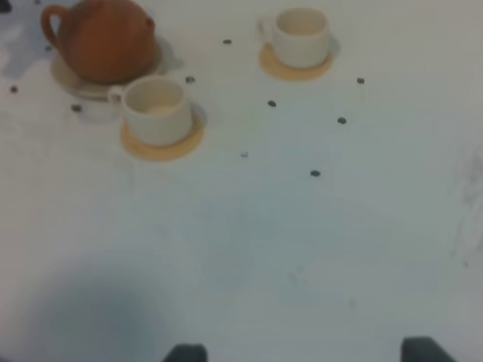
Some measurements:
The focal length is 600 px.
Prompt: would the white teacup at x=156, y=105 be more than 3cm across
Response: yes

